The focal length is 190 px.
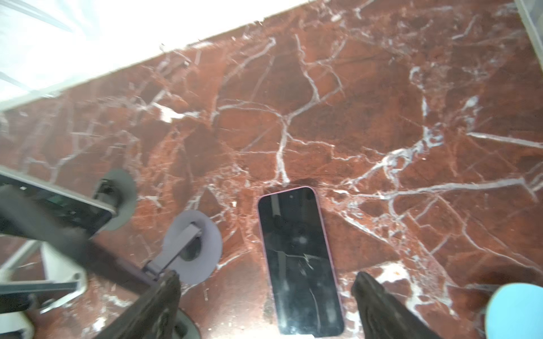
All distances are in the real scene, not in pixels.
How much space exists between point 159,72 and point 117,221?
0.223 meters

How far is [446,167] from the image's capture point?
199 millimetres

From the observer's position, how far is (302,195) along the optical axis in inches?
8.70

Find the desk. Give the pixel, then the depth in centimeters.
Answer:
[382,102], 22.2 centimeters

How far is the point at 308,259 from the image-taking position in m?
0.210

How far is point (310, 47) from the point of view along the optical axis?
251 millimetres

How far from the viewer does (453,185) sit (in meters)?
0.195

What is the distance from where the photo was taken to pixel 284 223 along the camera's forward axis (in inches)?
8.74

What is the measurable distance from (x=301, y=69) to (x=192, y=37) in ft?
0.630

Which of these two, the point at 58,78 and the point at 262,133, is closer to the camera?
the point at 262,133

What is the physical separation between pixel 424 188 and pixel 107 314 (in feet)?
1.411

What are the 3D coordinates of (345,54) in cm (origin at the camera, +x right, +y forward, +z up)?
(10.1, 23.9, 13.7)

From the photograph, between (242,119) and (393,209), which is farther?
(242,119)

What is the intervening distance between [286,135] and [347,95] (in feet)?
0.283

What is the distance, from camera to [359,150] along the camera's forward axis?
22.0cm

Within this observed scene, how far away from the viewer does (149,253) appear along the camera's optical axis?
0.867 feet

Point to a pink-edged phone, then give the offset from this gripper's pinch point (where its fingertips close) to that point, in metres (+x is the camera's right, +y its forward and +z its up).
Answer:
(299, 261), offset (0.038, 0.117, -0.043)

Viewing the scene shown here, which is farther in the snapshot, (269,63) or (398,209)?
(269,63)

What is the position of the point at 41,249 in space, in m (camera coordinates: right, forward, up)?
(-0.365, 0.311, -0.119)
